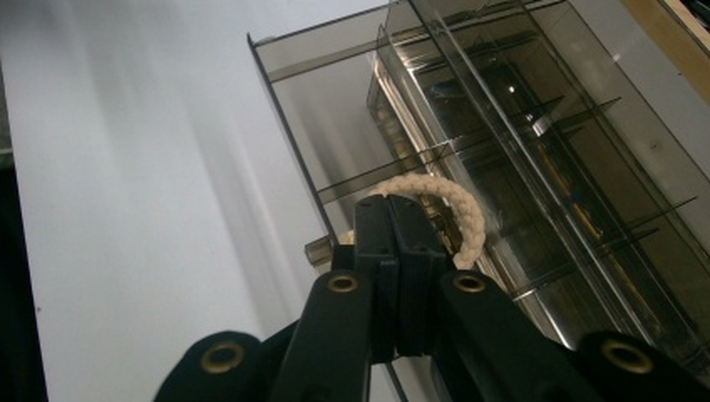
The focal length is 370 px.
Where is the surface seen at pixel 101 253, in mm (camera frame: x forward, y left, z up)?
(215, 150, -32)

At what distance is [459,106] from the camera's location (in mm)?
166

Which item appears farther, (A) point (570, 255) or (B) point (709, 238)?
(B) point (709, 238)

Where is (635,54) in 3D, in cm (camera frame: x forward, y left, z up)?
(31.9, -24.8, 12.9)

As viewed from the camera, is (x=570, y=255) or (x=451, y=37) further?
(x=451, y=37)

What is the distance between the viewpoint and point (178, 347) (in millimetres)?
202

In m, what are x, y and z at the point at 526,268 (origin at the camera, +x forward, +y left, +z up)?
(0.161, -0.076, -0.030)

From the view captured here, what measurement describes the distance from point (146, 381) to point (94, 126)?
6.57 inches

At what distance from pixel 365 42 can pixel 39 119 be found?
223mm

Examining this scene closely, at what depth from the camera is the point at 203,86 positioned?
0.262 metres

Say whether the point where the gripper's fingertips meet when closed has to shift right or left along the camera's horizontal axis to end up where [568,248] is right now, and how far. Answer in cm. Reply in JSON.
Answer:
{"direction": "right", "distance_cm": 7.1}

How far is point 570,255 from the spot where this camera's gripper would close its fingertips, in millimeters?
77

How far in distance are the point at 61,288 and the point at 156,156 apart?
0.094 meters

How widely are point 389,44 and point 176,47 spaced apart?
0.557 ft

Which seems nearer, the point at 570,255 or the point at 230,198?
the point at 570,255

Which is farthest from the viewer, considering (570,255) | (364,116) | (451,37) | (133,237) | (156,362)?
(364,116)

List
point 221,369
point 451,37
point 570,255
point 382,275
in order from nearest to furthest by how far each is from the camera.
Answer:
point 221,369 → point 382,275 → point 570,255 → point 451,37

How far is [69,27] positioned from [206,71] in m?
0.108

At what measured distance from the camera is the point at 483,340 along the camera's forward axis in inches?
2.20

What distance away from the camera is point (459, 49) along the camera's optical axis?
161 mm

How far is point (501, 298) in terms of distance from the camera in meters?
0.065

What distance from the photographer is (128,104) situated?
25.1cm

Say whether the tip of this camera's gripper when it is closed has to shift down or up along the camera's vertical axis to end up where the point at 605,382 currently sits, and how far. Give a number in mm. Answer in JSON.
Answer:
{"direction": "down", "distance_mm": 19}

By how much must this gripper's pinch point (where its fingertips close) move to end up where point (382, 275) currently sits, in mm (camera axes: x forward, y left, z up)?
(-36, 3, -9)

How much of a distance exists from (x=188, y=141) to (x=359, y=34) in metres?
0.137

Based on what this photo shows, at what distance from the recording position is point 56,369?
0.631 ft

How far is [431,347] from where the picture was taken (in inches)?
3.05
